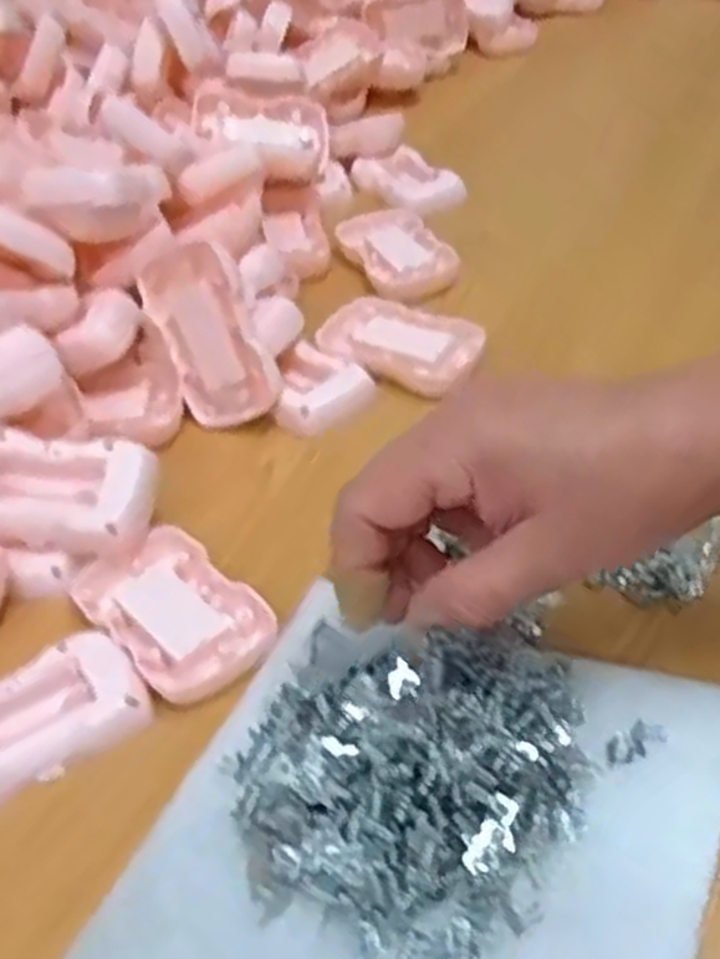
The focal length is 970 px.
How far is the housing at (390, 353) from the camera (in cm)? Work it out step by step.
Edges: (334, 313), (469, 372)
Real span ~ 8.2 cm
Span in the image = sqrt((469 - 334)**2 + (372 - 313)**2) = 147 px
Distance from the camera = focal length * real span / span in the image = 970 * 8.2 / 147 = 54.1 cm
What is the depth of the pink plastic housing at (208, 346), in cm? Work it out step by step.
Edges: (172, 242), (247, 423)
Real span ~ 10.0 cm
Span in the image = sqrt((247 - 172)**2 + (423 - 242)**2) = 196 px
Distance from the camera = focal length * real span / span in the image = 970 * 10.0 / 196 = 49.5 cm
